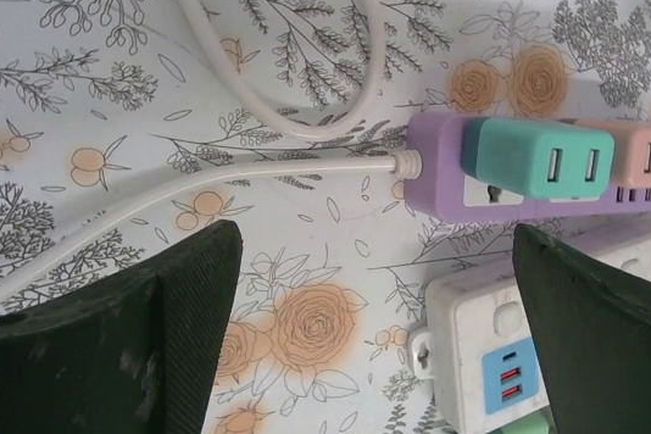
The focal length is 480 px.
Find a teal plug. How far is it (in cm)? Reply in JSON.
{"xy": [537, 159], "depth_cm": 17.0}
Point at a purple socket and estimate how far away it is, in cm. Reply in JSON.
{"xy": [444, 194], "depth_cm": 21.1}
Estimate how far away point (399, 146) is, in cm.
23.3
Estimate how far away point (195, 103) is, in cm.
19.5
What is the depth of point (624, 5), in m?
0.276
